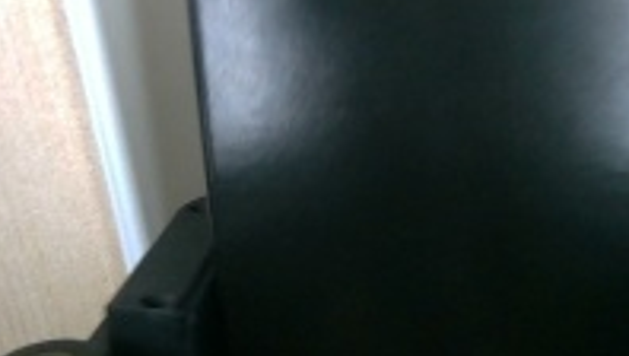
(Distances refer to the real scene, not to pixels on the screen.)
Give me the direct distance from the spot at pixel (125,313) to the spot at pixel (46,166). No need to be exact. -> Approximately 61 millimetres.
How far is the spot at pixel (373,208) from where the picture was taken? No need to be exact. -> Approximately 73 millimetres.
Quick one: depth of the spot at pixel (389,52)? No need to be exact. -> Approximately 70 millimetres.
So how far away from us is the spot at pixel (125,313) in this picture? No need to be exact. -> Approximately 73 millimetres.
What's the range from the camera to the spot at pixel (354,131)? No need to be exact. -> Approximately 72 millimetres.
What distance is the spot at pixel (46,166) from the camera at? No need to be exact. -> Approximately 125 millimetres.
What's the distance from my viewpoint to the spot at pixel (106,33)? No need to be exact. -> Approximately 119 millimetres.
